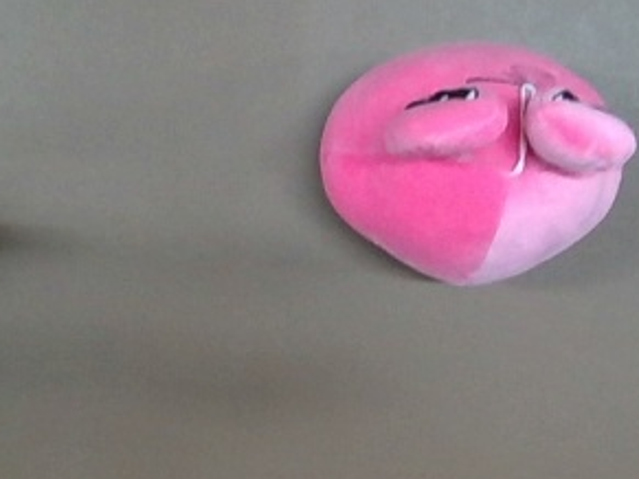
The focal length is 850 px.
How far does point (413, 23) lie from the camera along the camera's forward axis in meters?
0.605

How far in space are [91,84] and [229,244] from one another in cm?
15.4

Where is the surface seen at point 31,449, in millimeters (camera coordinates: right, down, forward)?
(-228, 167, 676)

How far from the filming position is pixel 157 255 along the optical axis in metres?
0.646

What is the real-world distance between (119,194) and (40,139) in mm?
71

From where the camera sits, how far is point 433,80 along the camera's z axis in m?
0.489

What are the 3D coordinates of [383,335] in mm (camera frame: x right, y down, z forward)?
(48, 72, 635)

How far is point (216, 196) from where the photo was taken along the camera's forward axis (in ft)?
2.084

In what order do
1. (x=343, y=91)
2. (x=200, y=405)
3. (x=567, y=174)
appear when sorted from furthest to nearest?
(x=200, y=405) > (x=343, y=91) > (x=567, y=174)

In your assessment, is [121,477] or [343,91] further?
[121,477]

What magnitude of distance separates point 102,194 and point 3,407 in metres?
0.190

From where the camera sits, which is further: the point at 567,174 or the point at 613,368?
the point at 613,368

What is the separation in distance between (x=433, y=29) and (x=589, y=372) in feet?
0.904

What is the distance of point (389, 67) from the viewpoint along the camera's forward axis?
541mm

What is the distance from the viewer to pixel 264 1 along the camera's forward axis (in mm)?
615

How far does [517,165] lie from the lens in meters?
0.458

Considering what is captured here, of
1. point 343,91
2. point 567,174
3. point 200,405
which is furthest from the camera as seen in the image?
point 200,405

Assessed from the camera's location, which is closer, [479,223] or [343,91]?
[479,223]

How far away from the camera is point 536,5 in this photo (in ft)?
1.954

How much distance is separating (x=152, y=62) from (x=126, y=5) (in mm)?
44

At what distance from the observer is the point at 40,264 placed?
656 millimetres

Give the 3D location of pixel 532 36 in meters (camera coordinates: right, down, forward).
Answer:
(0.150, -0.142, 0.598)

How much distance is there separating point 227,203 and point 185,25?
0.131m
